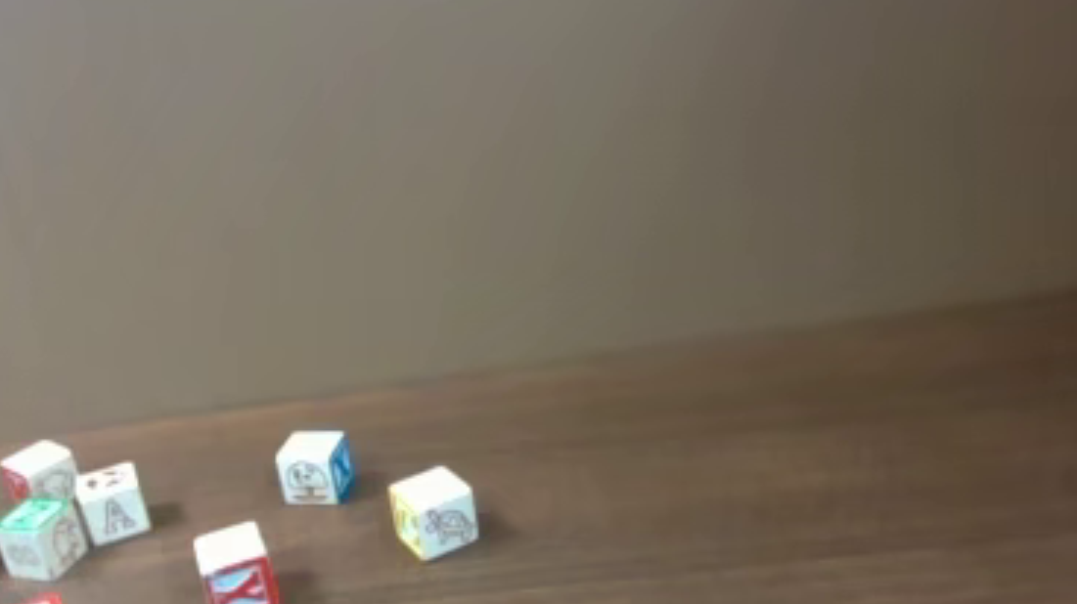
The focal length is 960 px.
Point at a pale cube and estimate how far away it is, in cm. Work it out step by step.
Pixel: (432, 502)
Edge pixels: (420, 476), (448, 550)
Span in pixels = sqrt((448 - 420)^2 + (550 - 476)^2) = 79 px
Physical span ≈ 3.8 cm
Distance from the camera = focal length * physical span / span in pixels = 960 * 3.8 / 79 = 46.2 cm
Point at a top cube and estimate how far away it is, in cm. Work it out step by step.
Pixel: (315, 453)
Edge pixels: (277, 467), (353, 467)
Span in pixels = 353 - 277 = 76 px
Physical span ≈ 4.1 cm
Distance from the camera = focal length * physical span / span in pixels = 960 * 4.1 / 76 = 51.8 cm
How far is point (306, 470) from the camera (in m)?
0.508
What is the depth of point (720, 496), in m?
0.471
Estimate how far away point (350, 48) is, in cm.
55.2
